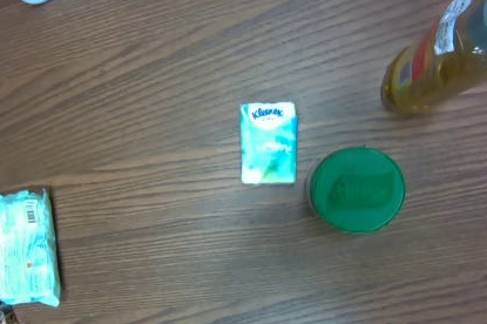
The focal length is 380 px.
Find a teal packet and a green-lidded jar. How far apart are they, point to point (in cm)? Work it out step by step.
Teal packet: pixel (21, 222), depth ≈ 41.8 cm
Green-lidded jar: pixel (354, 184), depth ≈ 28.3 cm
Difference across the image ≈ 31.1 cm
Depth difference = 41.8 - 28.3 = 13.5 cm
Straight-line distance = √(difference across the image² + depth difference²) = √(31.1² + 13.5²) = 33.9 cm
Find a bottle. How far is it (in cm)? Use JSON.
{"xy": [469, 44], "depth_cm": 21.2}
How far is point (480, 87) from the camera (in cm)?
33.3
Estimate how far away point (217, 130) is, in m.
0.387
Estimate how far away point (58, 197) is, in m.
0.432
